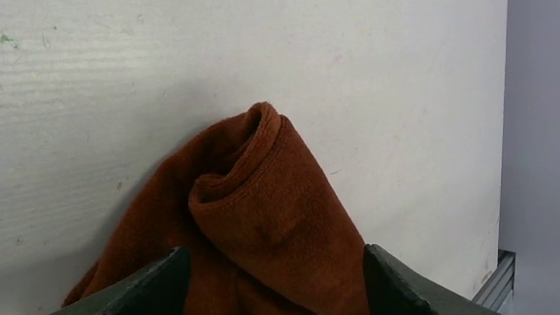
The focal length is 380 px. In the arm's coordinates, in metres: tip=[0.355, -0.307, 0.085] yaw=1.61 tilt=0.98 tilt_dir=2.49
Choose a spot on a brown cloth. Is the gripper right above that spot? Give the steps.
Brown cloth: pixel (246, 197)
Going straight down, the gripper lands at: (218, 229)
Error right in the image ≈ 0.008 m
Error up in the image ≈ 0.016 m
Image right, in the arm's axes = (cos(yaw), sin(yaw)) = (cos(1.61), sin(1.61)) = (-0.039, 0.999)
Image up, in the arm's axes = (-sin(yaw), cos(yaw)) = (-0.999, -0.039)
Move = error right × image right + error up × image up = 0.008 × (-0.039, 0.999) + 0.016 × (-0.999, -0.039) = (-0.016, 0.007) m
Goal = tip + move = (0.355, -0.307) + (-0.016, 0.007) = (0.339, -0.300) m
Length of the move = √((-0.016)² + 0.007²) = 0.017 m
Lined up (within 0.02 m)? 0.017 < 0.02, so yes
